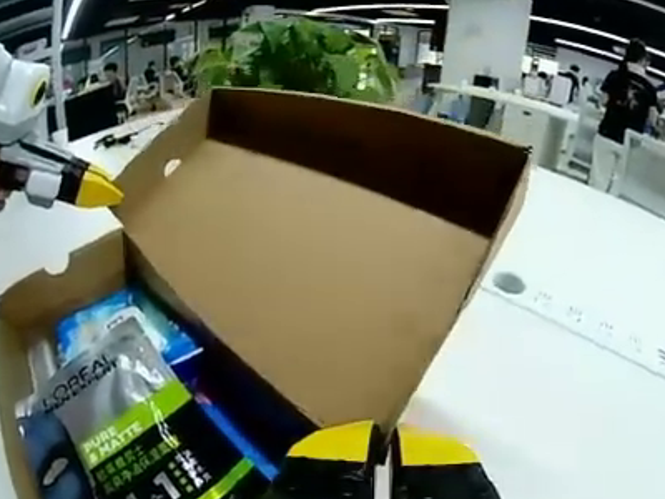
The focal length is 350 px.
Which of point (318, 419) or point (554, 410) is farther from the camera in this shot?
point (554, 410)

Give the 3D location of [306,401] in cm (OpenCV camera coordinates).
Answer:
(-1.3, 6.9, 15.0)

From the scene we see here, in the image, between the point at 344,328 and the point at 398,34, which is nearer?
the point at 344,328

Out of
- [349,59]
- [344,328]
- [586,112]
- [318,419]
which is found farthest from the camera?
[586,112]

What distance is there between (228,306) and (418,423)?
0.15 m

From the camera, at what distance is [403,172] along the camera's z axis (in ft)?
0.67

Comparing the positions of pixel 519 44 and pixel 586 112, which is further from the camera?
pixel 519 44

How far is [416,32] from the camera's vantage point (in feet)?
16.48

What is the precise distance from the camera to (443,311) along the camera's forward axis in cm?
15.6

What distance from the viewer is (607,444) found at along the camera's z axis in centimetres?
18.1

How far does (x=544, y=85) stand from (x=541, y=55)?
1486 millimetres

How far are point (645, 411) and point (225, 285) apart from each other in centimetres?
36.4

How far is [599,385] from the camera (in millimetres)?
233

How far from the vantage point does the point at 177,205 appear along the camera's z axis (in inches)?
10.57

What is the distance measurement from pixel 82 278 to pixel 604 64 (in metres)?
7.24

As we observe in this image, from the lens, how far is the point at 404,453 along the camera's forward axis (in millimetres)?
84

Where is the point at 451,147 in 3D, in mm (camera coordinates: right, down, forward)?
(63, -56, 178)

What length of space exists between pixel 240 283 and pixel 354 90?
0.44 meters

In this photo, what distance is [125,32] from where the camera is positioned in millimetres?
4545

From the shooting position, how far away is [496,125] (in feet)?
13.09

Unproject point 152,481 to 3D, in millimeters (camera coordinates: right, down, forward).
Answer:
(-88, 105, 121)

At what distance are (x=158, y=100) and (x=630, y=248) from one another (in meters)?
5.65

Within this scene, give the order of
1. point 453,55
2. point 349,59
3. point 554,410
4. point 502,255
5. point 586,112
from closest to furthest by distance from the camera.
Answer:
1. point 554,410
2. point 502,255
3. point 349,59
4. point 586,112
5. point 453,55
